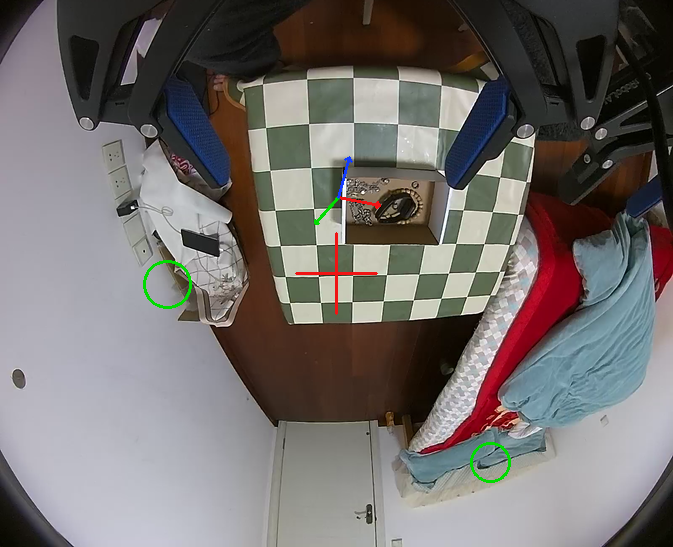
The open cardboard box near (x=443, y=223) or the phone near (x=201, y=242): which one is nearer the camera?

the open cardboard box

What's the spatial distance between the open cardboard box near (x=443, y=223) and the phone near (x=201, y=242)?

757 mm

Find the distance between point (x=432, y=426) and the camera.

1206 mm

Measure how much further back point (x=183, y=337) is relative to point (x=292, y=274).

396 mm

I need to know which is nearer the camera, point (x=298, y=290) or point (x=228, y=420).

point (x=298, y=290)

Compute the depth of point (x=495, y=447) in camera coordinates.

1398 mm

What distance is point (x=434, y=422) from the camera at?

1184 mm

